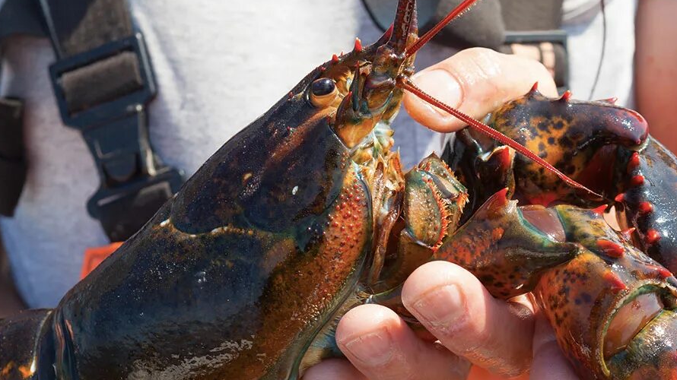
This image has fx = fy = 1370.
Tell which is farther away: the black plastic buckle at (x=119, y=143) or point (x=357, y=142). The black plastic buckle at (x=119, y=143)
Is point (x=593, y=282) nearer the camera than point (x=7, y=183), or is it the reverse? Point (x=593, y=282)
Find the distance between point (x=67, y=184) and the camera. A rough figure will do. 0.58 m
